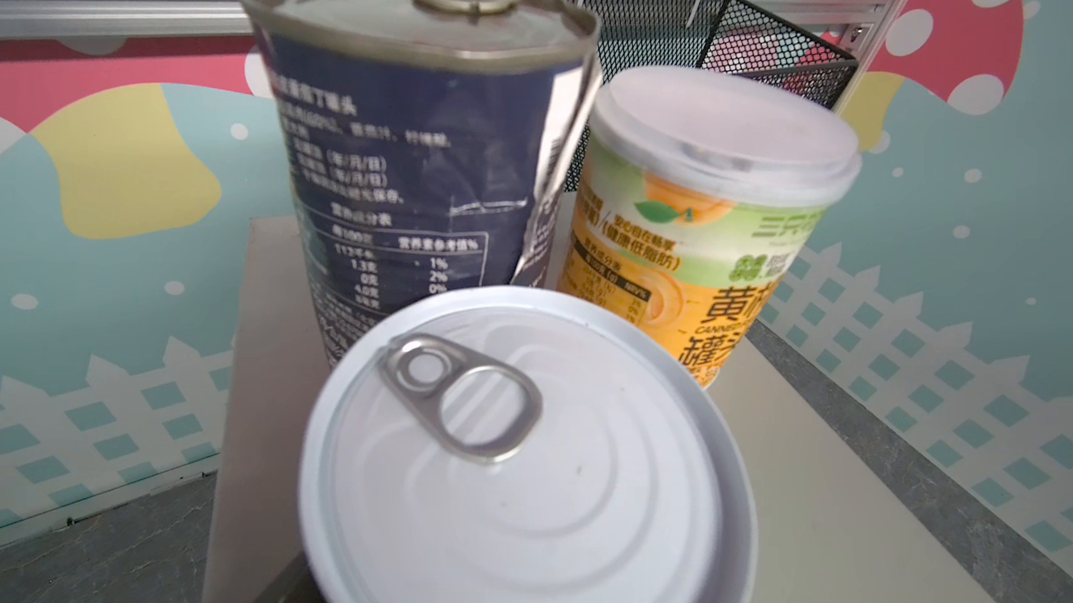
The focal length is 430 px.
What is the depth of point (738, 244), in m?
0.116
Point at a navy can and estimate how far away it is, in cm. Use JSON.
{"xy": [436, 74], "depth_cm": 7.2}
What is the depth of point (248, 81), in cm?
32.1
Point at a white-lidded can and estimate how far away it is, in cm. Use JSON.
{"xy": [530, 519], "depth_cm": 6.7}
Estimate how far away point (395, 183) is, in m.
0.084
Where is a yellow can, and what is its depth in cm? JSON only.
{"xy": [721, 164], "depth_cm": 10.7}
